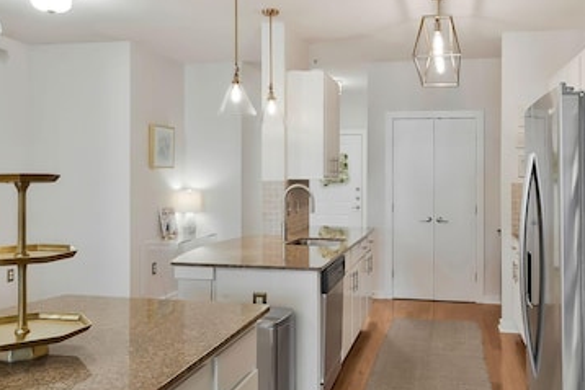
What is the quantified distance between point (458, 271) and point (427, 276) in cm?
34

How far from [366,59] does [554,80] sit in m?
2.14

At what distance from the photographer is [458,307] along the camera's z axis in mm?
5478

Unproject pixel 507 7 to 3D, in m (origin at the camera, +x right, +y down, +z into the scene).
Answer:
(1.59, -1.38, 3.79)

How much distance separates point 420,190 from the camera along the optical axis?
5.73 m

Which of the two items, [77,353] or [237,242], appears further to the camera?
[237,242]

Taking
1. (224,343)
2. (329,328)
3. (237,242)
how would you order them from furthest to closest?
(237,242)
(329,328)
(224,343)

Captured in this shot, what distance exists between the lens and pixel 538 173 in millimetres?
1886

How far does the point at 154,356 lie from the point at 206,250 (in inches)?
86.4

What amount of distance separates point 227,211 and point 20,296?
4.47 metres

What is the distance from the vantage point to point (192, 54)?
18.4 feet

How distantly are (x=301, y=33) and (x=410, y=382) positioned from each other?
2880 millimetres

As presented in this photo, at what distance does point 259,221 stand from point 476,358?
9.77 feet

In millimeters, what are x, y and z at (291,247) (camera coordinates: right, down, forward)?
(4, 360, 3727)

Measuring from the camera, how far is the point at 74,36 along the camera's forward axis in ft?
16.2

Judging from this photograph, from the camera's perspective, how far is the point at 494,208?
550 cm

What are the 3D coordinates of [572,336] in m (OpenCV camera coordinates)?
(0.84, 0.43, 1.55)

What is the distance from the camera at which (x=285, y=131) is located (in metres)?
4.23

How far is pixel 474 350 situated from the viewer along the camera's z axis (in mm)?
4119

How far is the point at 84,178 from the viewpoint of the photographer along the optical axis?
527cm

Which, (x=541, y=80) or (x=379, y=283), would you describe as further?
(x=379, y=283)

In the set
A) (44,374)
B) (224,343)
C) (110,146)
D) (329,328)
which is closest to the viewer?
(44,374)
